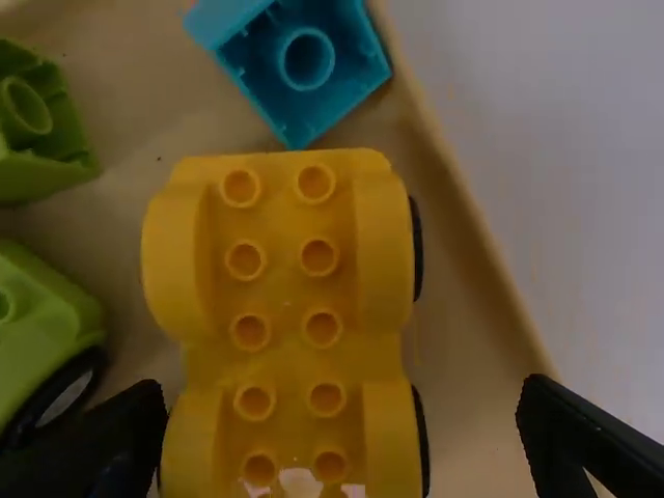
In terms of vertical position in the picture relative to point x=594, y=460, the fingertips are further up.
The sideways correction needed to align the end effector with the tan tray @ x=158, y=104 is 2 inches to the left.
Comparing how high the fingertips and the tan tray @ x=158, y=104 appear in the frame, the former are lower.
